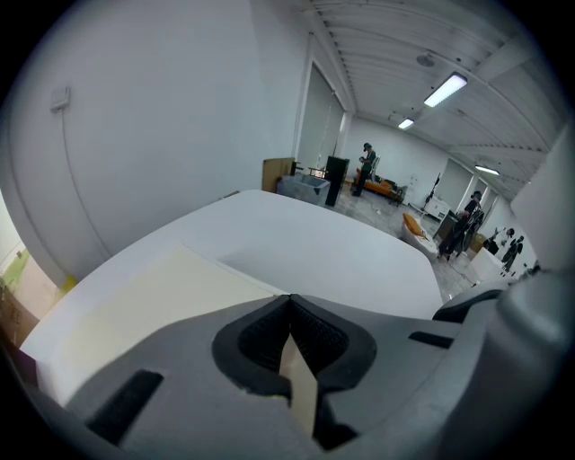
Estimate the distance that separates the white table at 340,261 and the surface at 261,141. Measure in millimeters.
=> 1223 mm
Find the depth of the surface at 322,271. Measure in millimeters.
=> 211 mm
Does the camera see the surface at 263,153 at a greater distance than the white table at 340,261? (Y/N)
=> Y
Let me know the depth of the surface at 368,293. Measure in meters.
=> 0.182 m
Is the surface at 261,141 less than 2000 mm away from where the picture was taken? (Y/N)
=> Y
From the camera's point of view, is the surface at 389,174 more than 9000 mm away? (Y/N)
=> N
